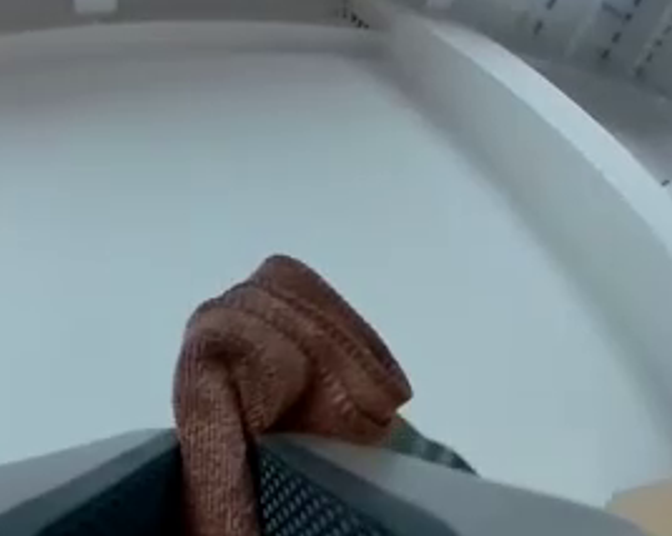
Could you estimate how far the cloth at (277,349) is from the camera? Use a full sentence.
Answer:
The cloth at (277,349) appears at a camera distance of 10.8 centimeters.
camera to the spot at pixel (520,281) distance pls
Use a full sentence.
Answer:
The scene depth at the spot at pixel (520,281) is 109.8 centimeters.
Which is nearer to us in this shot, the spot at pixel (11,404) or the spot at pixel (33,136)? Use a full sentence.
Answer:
In this photo, of the spot at pixel (11,404) and the spot at pixel (33,136), the one closer to the camera is the spot at pixel (11,404).
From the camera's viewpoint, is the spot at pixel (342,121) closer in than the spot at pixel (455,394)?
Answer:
nope
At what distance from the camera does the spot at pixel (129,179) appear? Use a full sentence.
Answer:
From the viewpoint of this photo, the spot at pixel (129,179) is 80.5 centimeters away.
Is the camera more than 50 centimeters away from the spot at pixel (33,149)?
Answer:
yep
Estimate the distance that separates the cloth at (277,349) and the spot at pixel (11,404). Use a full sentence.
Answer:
The cloth at (277,349) and the spot at pixel (11,404) sit about 65.3 centimeters from each other.
